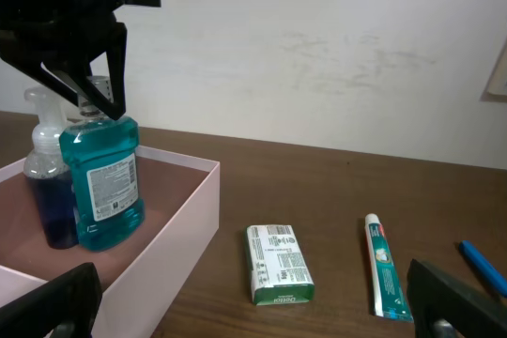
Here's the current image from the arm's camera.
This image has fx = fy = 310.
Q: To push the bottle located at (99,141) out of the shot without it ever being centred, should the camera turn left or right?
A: Right.
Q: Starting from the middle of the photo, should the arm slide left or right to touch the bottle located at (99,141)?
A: Left.
